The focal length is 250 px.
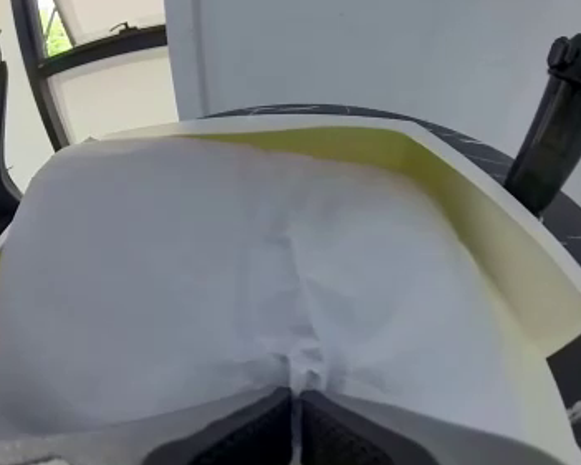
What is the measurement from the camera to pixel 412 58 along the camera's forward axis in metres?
0.939

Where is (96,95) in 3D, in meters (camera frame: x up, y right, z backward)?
(0.846, -1.118, -1.188)

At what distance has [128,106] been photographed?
1273mm

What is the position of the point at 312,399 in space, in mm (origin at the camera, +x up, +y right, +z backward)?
(-65, 9, -84)

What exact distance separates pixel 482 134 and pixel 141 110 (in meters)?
1.653

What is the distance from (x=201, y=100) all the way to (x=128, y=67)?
2.037 ft

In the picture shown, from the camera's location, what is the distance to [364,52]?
3.086 feet

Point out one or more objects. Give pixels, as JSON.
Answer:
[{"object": "folder", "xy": [510, 240]}]

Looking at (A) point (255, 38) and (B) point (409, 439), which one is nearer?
(B) point (409, 439)

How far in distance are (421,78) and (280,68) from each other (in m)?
0.620

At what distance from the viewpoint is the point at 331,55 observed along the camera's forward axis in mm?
954

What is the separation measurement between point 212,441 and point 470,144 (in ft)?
1.884

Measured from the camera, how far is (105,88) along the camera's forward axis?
117.9 cm

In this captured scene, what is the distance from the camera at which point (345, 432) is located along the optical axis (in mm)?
63

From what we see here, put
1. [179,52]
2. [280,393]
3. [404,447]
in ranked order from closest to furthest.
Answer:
[404,447] < [280,393] < [179,52]

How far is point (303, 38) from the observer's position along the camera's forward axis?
2.990 feet

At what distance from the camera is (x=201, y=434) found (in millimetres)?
57

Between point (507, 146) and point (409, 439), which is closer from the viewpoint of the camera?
point (409, 439)
